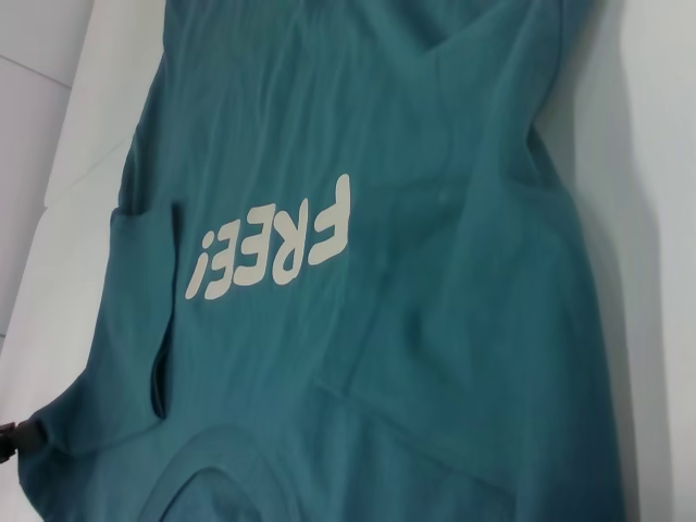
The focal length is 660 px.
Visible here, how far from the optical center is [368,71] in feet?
1.228

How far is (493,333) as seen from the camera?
0.796 ft

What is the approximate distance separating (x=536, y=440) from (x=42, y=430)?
0.447 m

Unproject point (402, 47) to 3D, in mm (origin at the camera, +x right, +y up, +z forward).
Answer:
(26, 116, 354)

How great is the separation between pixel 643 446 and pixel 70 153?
2.836 ft

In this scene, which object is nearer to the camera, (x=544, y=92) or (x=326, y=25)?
(x=544, y=92)

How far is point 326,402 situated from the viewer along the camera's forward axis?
31.3 cm

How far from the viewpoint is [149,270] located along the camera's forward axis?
0.523 metres

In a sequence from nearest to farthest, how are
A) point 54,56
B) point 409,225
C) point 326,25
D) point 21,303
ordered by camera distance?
point 409,225, point 326,25, point 21,303, point 54,56

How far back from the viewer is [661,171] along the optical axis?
22.1 centimetres

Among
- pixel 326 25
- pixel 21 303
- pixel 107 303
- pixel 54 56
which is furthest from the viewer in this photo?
pixel 54 56

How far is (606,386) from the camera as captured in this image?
20.8cm

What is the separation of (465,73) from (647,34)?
0.083 metres

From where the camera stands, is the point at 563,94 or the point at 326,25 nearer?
the point at 563,94

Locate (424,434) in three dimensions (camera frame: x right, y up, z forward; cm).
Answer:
(2.8, -6.7, 26.0)

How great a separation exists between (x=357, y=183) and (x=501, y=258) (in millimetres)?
127

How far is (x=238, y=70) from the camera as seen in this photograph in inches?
20.59

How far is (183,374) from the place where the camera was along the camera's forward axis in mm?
439

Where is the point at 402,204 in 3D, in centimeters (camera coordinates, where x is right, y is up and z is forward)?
(2.3, 2.8, 31.1)

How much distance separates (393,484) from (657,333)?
0.119m

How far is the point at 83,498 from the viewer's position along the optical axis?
0.497m

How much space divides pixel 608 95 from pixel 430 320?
0.111 metres
